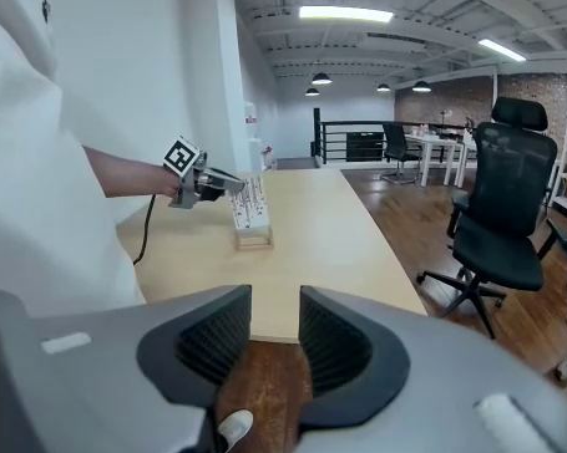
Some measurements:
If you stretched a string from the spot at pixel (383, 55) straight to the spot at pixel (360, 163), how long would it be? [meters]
Close to 3.017 m.
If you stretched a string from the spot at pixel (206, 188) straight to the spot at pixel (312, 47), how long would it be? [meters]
Close to 5.341 m.
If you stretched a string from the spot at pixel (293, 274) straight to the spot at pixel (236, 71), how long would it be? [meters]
Close to 1.773 m.
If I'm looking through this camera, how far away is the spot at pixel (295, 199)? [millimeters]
769 mm, roughly.
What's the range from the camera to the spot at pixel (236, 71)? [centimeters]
It's roughly 130.6 cm from the lens.
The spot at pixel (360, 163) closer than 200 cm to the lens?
nope
